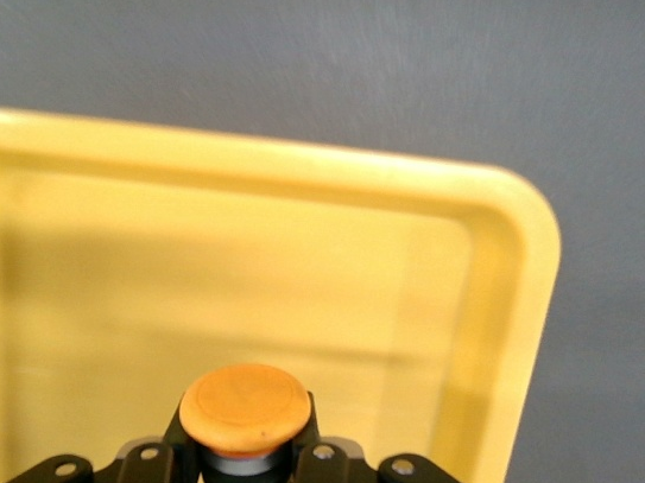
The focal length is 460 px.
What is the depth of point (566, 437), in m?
0.239
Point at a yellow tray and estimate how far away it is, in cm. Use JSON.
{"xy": [83, 264], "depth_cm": 21.4}
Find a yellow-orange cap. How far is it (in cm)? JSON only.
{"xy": [245, 408], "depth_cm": 13.0}
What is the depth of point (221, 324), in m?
0.221
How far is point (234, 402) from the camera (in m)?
0.133
